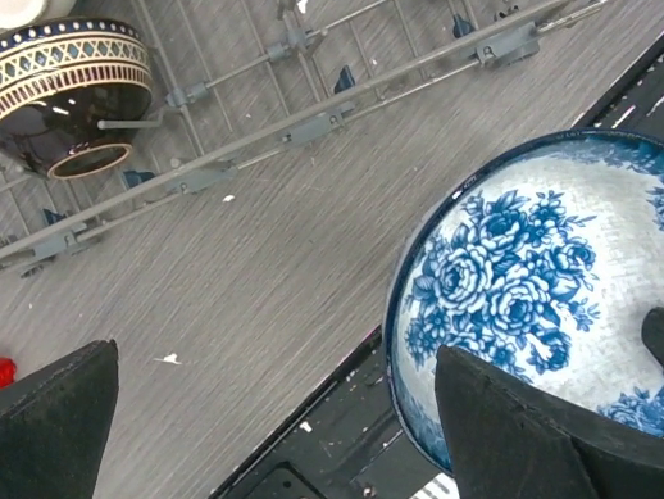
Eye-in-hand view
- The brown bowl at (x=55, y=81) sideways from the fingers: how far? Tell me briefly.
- Just about 11.4 cm to the left.
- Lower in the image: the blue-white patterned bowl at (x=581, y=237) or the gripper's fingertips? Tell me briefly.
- The gripper's fingertips are lower in the image.
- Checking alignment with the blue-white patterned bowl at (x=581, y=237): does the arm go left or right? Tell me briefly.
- For the blue-white patterned bowl at (x=581, y=237), it's right.
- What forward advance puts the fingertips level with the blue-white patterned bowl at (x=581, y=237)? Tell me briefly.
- Still 5.8 cm.
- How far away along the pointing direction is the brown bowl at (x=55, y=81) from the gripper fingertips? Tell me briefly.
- Around 17.9 cm to go.
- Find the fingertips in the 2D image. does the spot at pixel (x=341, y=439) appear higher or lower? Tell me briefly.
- The spot at pixel (x=341, y=439) is lower in the 2D image.
